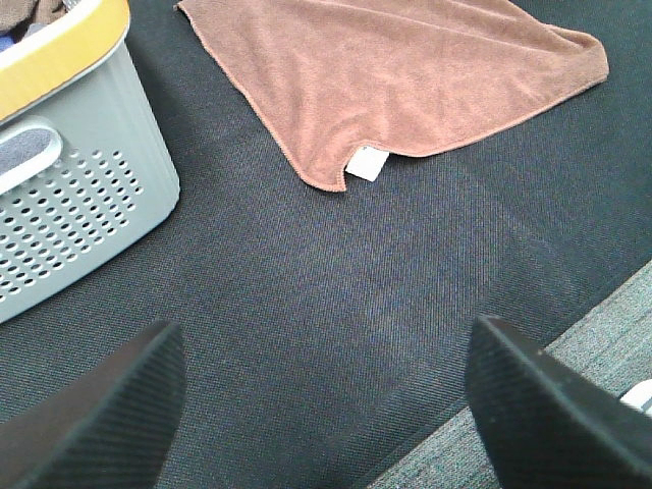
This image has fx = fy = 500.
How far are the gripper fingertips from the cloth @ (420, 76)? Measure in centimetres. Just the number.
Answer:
40.9
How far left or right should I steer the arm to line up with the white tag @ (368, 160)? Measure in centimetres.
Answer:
right 4.2
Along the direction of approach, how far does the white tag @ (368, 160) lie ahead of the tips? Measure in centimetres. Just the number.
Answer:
31.4
